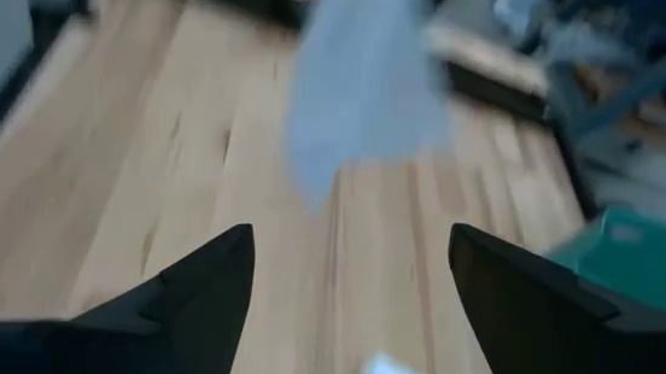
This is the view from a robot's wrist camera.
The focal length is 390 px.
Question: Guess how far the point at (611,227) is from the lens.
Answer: Estimated at 438 millimetres.

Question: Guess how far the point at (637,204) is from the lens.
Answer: Estimated at 2076 millimetres.

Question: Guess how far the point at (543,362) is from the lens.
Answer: Estimated at 72 millimetres.

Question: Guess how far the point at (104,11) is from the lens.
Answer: Estimated at 415 millimetres.

